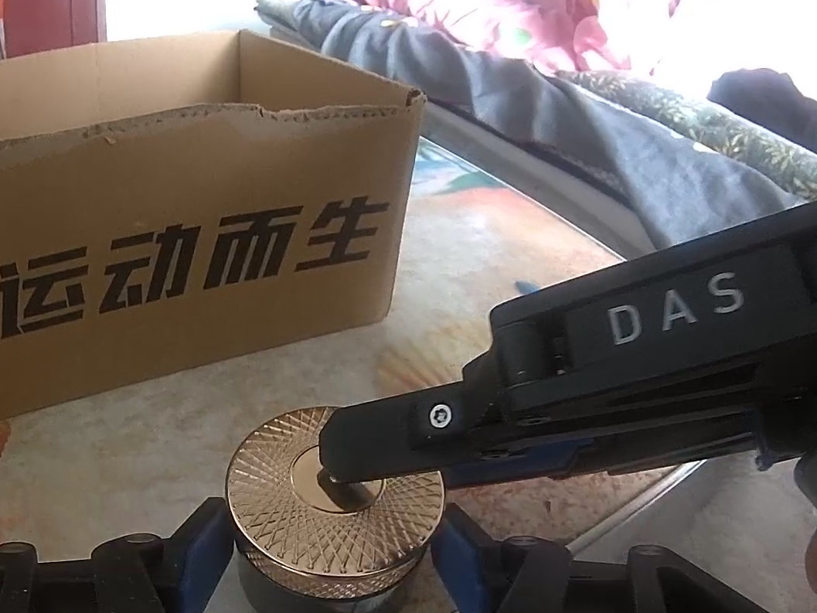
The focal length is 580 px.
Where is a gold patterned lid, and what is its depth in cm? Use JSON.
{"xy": [338, 543], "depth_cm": 11.5}
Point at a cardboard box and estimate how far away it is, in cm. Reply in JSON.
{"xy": [107, 229], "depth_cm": 17.7}
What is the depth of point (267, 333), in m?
0.242
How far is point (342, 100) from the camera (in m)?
0.246
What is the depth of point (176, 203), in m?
0.183
